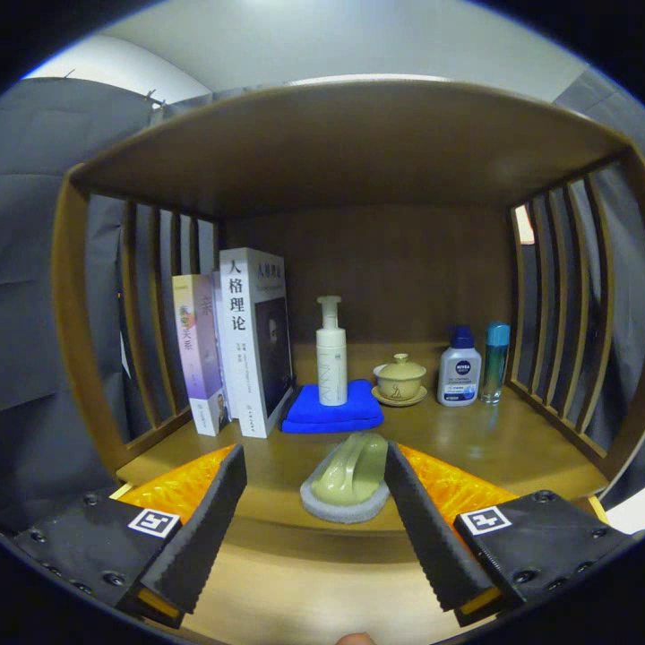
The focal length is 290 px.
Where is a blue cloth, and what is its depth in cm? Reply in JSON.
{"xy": [350, 417], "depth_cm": 36.2}
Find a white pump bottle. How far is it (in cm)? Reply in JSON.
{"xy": [331, 334], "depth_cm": 40.2}
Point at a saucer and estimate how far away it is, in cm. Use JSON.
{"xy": [409, 401], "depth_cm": 40.6}
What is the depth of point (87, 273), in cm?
61.4
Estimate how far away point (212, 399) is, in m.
0.35
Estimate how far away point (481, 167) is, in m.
0.25
